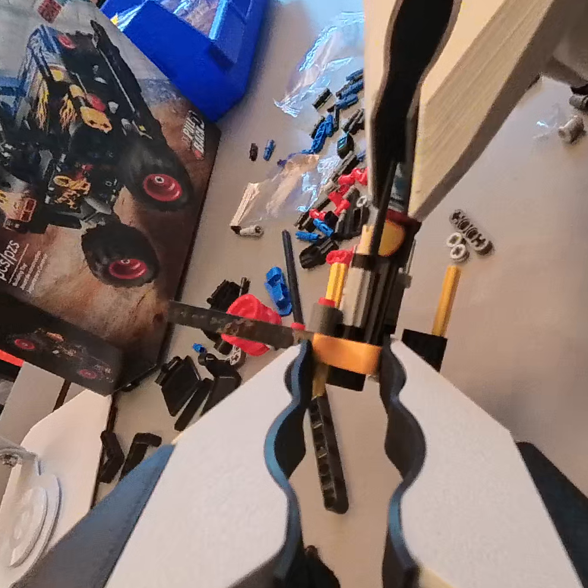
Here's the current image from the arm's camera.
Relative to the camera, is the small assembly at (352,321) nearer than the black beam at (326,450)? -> yes
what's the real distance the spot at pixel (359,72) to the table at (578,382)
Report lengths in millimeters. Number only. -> 282
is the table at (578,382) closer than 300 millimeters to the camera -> yes
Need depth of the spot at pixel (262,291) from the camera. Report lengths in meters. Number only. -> 0.319
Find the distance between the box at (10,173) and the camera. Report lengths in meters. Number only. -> 0.337
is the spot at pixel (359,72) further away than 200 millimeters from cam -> yes
